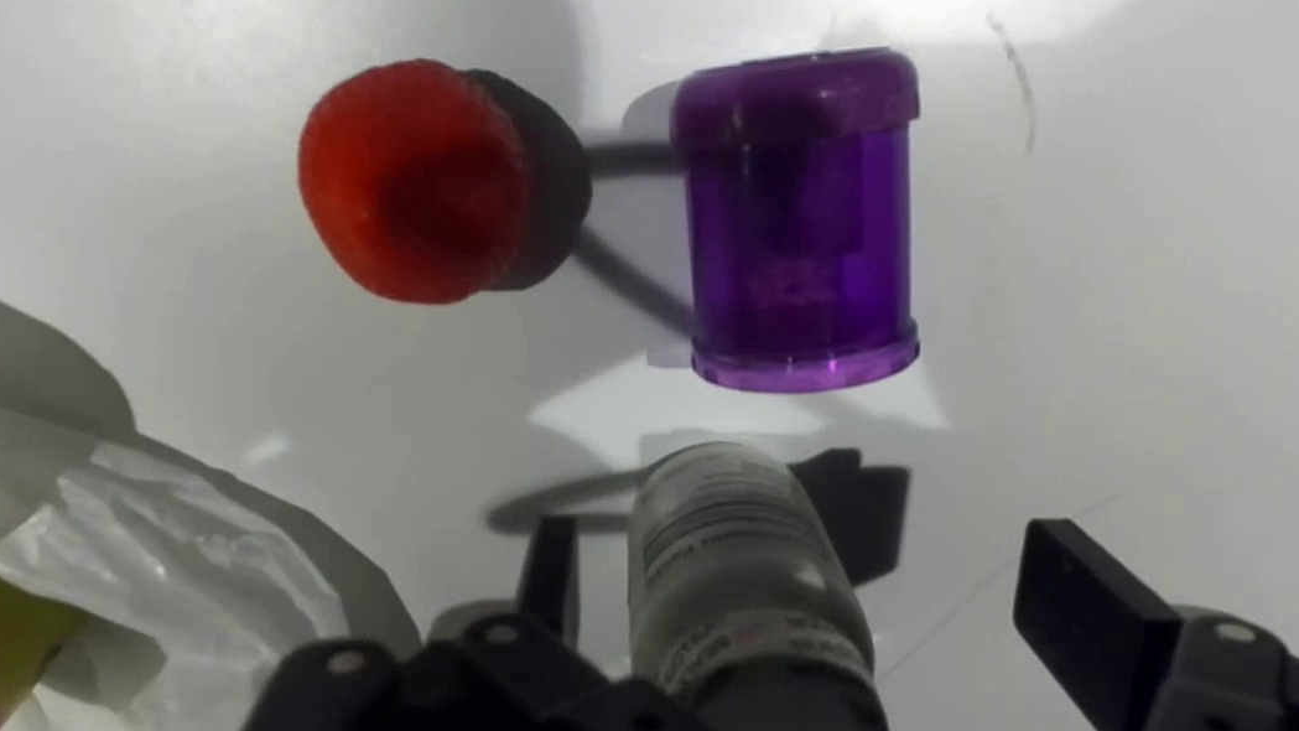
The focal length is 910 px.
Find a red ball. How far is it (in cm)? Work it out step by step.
Location: (411, 182)
Edge pixels: (363, 73), (472, 292)
Size in pixels = √((472 − 363)² + (292 − 73)²) = 245 px
Actual size ≈ 4.4 cm
Depth = focal length × actual size ÷ size in pixels = 910 × 4.4 ÷ 245 = 16.3 cm
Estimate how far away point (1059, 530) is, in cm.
15.0
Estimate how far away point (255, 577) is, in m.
0.211
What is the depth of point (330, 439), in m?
0.219
